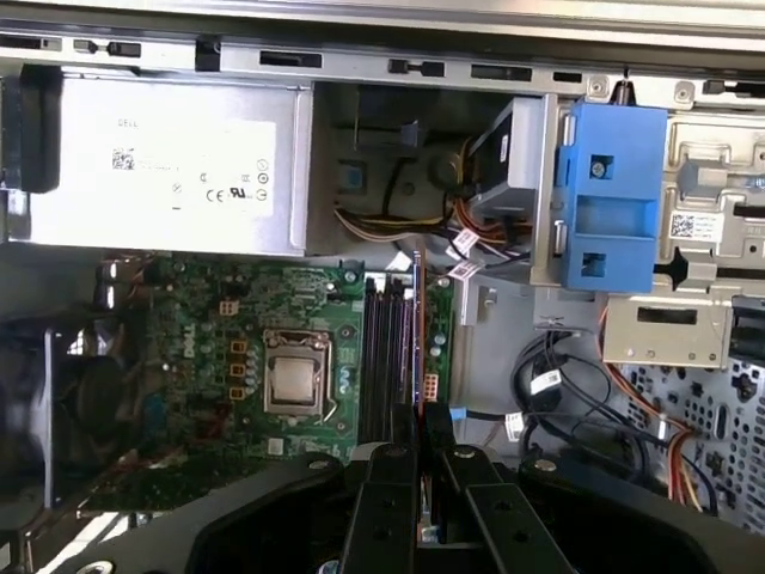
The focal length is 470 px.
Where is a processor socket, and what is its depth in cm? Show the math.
Position in the image: (299, 355)
Edge pixels: (297, 330), (297, 415)
Size in the image = 415 - 330 = 85 px
Physical size ≈ 6.7 cm
Distance = focal length * physical size / size in the image = 470 * 6.7 / 85 = 37.0 cm
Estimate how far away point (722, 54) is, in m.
0.20
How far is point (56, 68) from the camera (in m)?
0.21
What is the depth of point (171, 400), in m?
0.37
